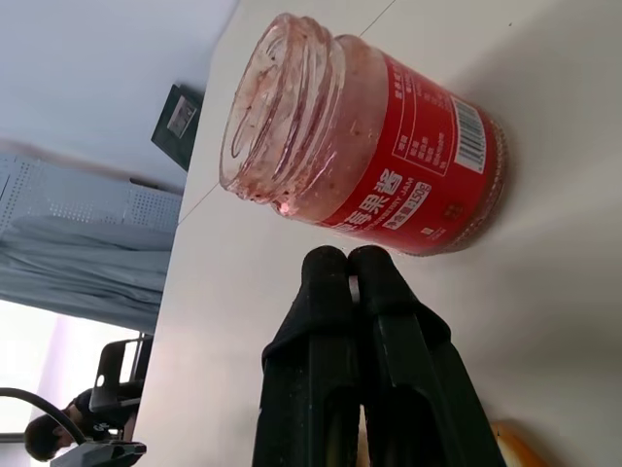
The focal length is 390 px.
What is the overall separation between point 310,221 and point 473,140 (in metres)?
0.06

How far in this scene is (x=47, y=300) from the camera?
129.0 cm

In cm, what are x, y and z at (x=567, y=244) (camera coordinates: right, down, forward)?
(7.7, 0.3, 11.1)

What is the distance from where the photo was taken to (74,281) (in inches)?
52.65

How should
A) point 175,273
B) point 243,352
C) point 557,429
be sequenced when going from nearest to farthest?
point 557,429 < point 243,352 < point 175,273

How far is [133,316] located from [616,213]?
1536 mm

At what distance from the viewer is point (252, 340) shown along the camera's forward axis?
292mm

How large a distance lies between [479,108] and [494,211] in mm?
41

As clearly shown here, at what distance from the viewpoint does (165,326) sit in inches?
22.83

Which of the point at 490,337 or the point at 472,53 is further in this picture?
the point at 472,53

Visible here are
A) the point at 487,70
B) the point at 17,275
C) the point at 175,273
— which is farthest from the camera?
the point at 17,275

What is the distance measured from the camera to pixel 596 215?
106mm

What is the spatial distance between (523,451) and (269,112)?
0.387 ft

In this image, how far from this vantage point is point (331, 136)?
0.364 ft

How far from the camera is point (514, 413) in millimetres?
111

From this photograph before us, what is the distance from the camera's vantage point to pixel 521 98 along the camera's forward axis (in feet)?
0.45

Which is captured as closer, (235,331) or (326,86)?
(326,86)

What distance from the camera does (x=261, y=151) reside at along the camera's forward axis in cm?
11.4

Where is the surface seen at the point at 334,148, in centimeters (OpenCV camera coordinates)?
(0.8, -2.5, 11.2)

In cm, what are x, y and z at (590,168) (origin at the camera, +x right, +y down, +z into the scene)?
(8.3, -1.9, 11.1)

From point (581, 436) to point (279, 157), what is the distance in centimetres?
10.9

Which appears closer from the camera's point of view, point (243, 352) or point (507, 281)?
point (507, 281)

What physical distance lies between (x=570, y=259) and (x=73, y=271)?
1529 mm
